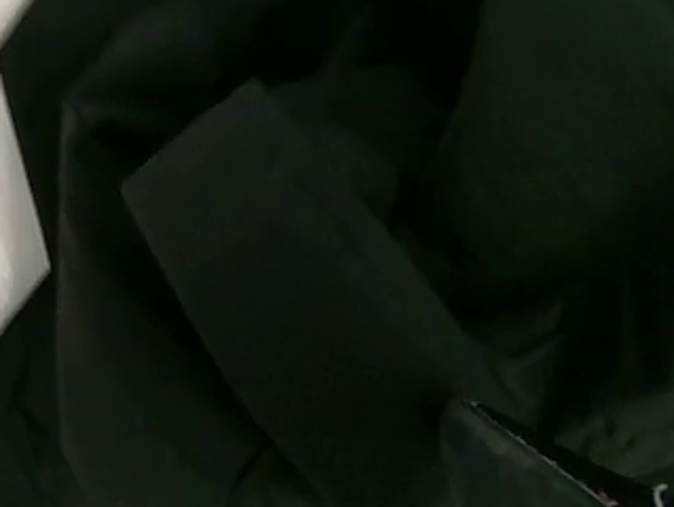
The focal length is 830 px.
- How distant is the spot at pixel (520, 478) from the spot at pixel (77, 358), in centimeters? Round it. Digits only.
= 12
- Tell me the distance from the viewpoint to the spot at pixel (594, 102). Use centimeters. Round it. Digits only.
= 15
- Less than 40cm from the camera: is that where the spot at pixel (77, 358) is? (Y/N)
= Y
